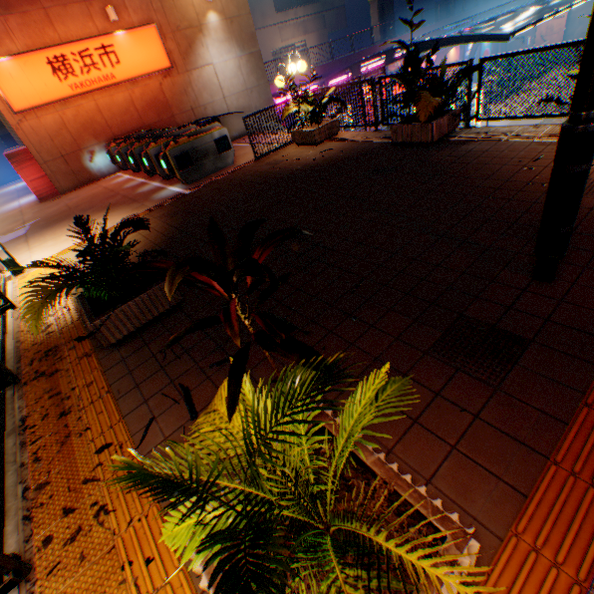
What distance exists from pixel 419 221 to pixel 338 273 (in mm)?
1510

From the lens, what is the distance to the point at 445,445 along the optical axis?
215 centimetres

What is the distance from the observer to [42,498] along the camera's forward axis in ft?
8.49

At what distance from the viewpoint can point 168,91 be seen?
1502cm

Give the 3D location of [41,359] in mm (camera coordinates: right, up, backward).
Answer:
(-3359, -817, -4183)

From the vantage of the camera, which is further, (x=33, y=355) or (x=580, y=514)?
(x=33, y=355)

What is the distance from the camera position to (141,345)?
3888mm

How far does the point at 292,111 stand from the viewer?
8979 millimetres

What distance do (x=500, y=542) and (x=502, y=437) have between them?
616mm

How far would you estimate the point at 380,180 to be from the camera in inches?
238

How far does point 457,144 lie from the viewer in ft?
21.4

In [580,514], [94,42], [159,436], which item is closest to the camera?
[580,514]

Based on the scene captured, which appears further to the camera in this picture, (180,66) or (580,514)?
(180,66)

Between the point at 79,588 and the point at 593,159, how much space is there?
7.32 meters

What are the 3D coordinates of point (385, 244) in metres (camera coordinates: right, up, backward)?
(1.18, 0.70, -4.26)

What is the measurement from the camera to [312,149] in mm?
9091

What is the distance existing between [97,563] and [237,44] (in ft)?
67.1

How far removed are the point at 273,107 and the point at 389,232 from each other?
688cm

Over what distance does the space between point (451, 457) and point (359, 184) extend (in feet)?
17.0

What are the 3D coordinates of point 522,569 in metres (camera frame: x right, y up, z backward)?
(1.13, -1.36, -1.60)

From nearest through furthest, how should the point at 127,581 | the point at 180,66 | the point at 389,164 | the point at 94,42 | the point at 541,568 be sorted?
the point at 541,568 < the point at 127,581 < the point at 389,164 < the point at 94,42 < the point at 180,66

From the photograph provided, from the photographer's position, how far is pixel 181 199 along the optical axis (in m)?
8.48

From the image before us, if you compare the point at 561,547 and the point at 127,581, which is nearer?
the point at 561,547
